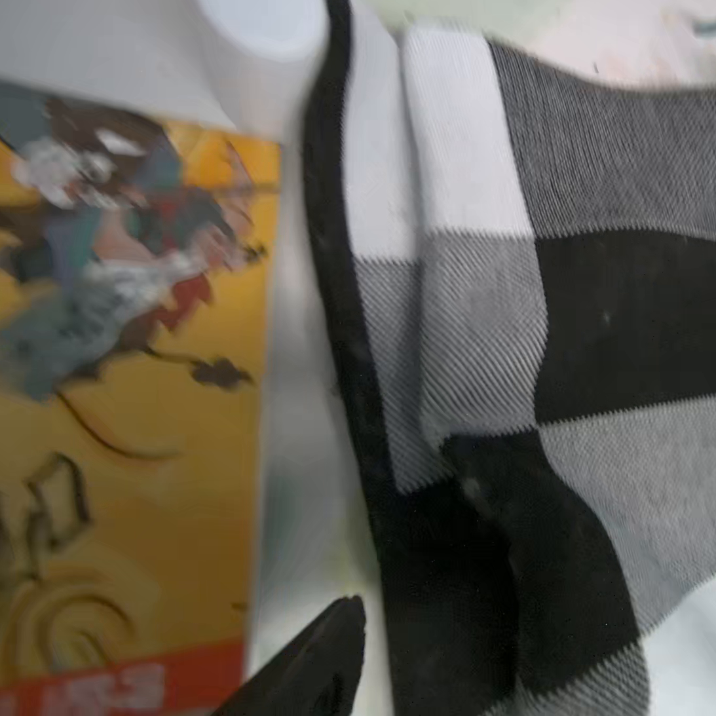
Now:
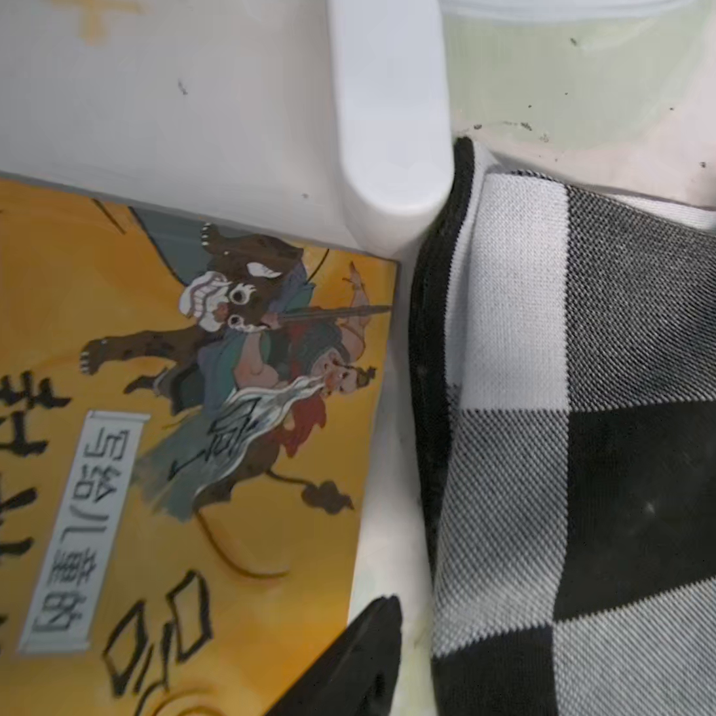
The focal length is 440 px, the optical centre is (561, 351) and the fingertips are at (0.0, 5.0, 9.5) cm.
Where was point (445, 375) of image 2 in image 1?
[346, 246]
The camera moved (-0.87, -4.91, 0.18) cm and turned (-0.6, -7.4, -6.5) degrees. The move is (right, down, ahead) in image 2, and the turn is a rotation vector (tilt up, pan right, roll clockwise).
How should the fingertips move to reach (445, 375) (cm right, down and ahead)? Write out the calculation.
Match in image 1: (346, 246)
Lens distortion: small
With the camera's turn undone = (346, 246) rotated by (0.6, 7.4, 6.5) degrees = (425, 227)
Shift in y = 227 - 375 = -148 px
Pixels from centre = 227 - 351 = -124 px
Depth = (focal length * move down - pixels from centre * move ahead) / shift = (440 * (-4.91) - (-124) * 0.18) / (-148) = (-2160.4 - (-22.32)) / (-148) = -2138.08 / (-148) = 14.4 cm
Right of the camera = (x - centre x) * depth / focal length = (445 - 561) * 14.4 / 440 = -3.8 cm
Down from the camera = (y - centre y) * depth / focal length = (375 - 351) * 14.4 / 440 = 0.8 cm
From the fingertips = (right, down, depth) - fingertips = (-3.8, 0.8, 14.4) - (0.0, 5.0, 9.5) = (-3.8, -4.2, 4.9) cm
Would the fingertips close on that exact spot? no
